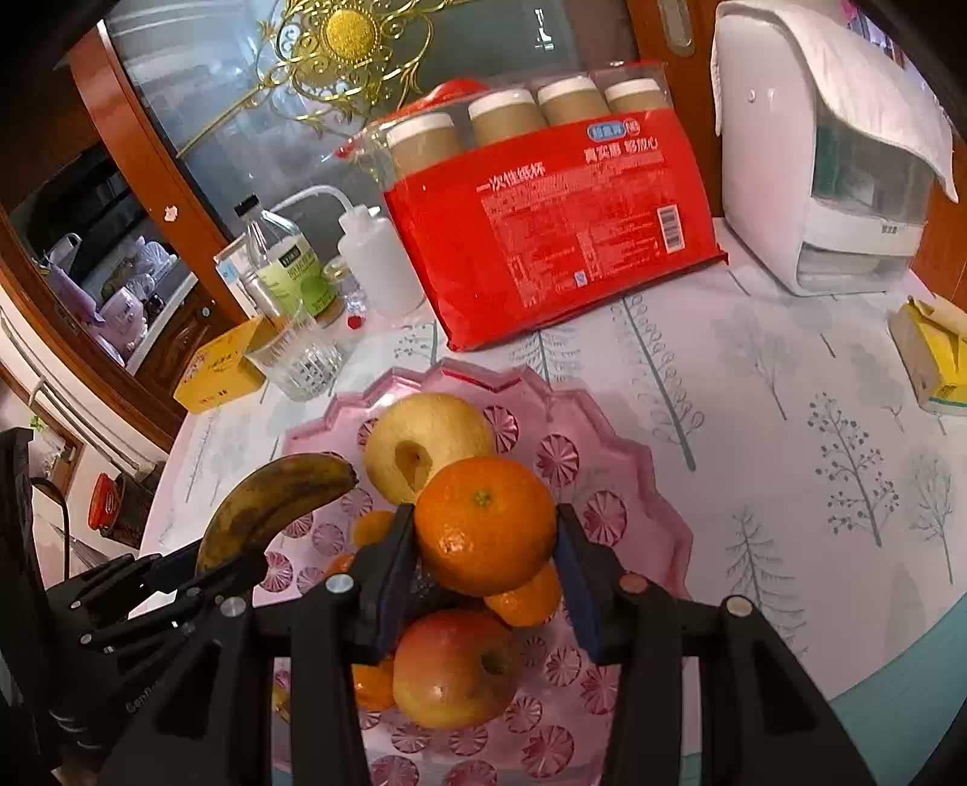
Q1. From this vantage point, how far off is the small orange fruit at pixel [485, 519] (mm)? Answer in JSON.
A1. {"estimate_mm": 103}

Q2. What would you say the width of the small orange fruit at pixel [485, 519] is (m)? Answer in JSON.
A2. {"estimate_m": 0.043}

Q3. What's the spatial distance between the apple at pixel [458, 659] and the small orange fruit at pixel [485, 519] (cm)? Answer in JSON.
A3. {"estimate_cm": 8.1}

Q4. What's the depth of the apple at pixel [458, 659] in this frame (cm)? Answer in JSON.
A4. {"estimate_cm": 13.4}

